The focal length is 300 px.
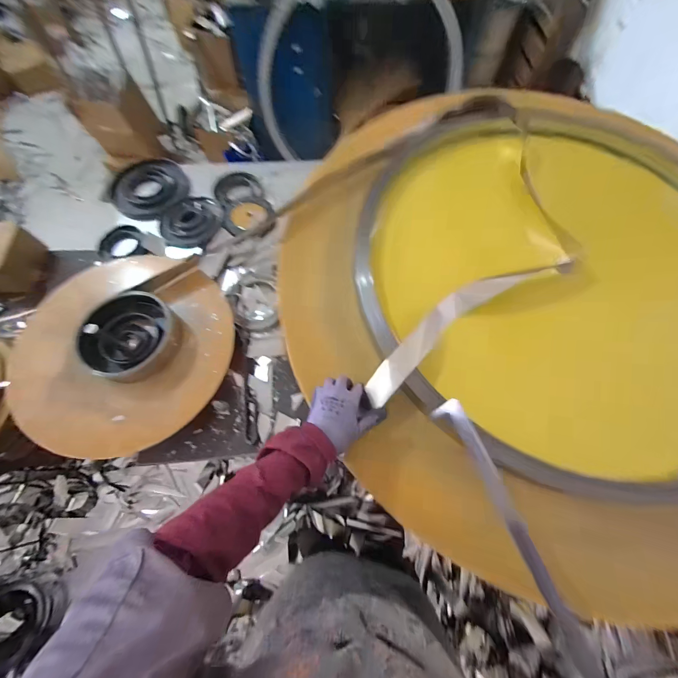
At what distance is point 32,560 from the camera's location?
1.091 meters

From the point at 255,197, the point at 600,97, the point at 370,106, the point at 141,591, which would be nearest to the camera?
the point at 141,591

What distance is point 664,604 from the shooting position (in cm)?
56.6

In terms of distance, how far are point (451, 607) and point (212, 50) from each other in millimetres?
2725

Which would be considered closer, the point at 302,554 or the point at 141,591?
the point at 141,591

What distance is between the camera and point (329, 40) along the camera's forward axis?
126.5 centimetres

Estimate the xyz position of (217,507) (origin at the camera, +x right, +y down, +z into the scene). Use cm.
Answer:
(-13.4, 18.6, 33.3)

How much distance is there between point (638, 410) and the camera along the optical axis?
26.04 inches

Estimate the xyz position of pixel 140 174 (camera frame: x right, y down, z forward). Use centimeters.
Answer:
(-52.0, -43.1, 78.8)

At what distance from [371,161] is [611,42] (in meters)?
1.396

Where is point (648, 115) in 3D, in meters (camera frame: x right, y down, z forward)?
(1.212, -0.876, 1.181)

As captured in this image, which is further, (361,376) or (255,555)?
(255,555)

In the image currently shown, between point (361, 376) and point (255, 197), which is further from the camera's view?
point (255, 197)

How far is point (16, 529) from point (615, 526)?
1.881m

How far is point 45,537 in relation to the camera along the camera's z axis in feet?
3.634

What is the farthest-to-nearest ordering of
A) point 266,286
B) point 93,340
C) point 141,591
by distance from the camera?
point 266,286 → point 93,340 → point 141,591

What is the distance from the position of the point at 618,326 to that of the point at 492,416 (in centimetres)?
42.3

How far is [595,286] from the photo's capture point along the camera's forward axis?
29.94 inches

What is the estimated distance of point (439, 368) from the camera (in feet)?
3.675

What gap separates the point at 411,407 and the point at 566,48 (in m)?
1.835

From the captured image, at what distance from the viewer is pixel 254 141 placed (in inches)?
61.15

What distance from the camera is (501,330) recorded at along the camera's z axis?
0.976 meters

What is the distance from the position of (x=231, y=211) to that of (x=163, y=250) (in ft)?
0.614
